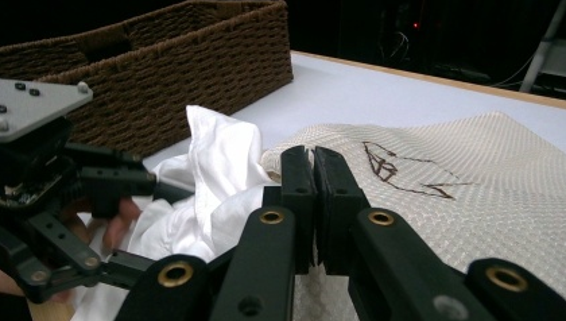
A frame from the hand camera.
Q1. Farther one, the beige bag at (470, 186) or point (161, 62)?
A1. point (161, 62)

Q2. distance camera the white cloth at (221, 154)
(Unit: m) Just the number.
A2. 0.189

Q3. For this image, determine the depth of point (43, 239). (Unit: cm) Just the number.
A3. 15.9

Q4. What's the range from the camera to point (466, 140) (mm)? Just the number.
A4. 307

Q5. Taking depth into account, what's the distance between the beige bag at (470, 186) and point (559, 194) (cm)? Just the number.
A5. 7.5

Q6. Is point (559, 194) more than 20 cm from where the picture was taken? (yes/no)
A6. Yes.

